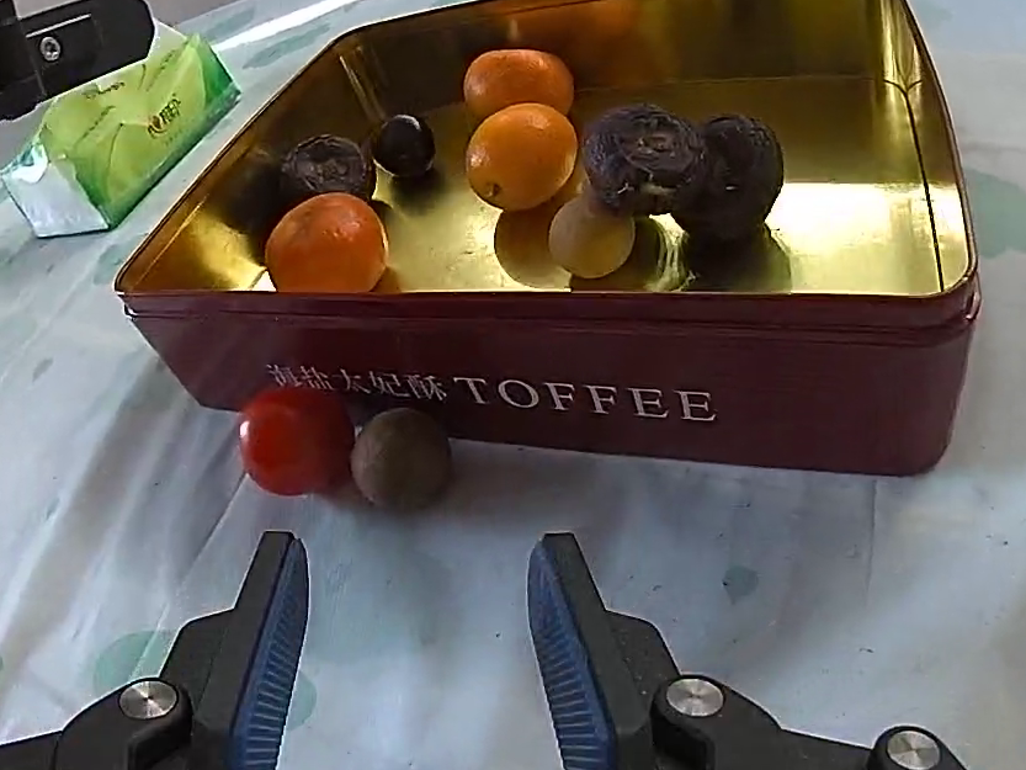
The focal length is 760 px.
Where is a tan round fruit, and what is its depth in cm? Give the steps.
Pixel: (590, 243)
Endpoints: (551, 220), (627, 258)
Apparent size = sqrt((627 - 551)^2 + (258 - 220)^2) = 85 px
Physical size: about 2.5 cm
Depth = focal length * physical size / apparent size = 760 * 2.5 / 85 = 22.4 cm
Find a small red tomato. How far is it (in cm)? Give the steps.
Pixel: (296, 433)
Endpoints: (295, 387), (295, 494)
Apparent size = 494 - 387 = 107 px
Physical size: about 2.8 cm
Depth = focal length * physical size / apparent size = 760 * 2.8 / 107 = 19.9 cm
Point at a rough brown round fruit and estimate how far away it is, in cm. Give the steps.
Pixel: (399, 460)
Endpoints: (400, 408), (400, 510)
Apparent size = 510 - 408 = 102 px
Physical size: about 2.5 cm
Depth = focal length * physical size / apparent size = 760 * 2.5 / 102 = 18.6 cm
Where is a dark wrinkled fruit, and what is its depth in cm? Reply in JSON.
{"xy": [646, 159], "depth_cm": 18.8}
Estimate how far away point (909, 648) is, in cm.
11.4
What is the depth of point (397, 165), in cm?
29.6
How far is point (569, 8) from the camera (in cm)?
27.0
